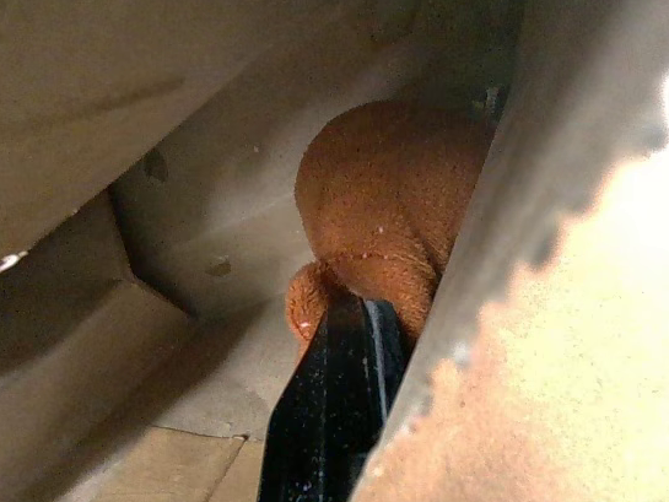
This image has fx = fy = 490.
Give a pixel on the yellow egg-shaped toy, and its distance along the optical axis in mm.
Yellow egg-shaped toy not visible
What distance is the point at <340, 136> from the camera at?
Approx. 115 mm
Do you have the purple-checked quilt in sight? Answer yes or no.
No
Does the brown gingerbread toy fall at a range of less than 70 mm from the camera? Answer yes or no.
No
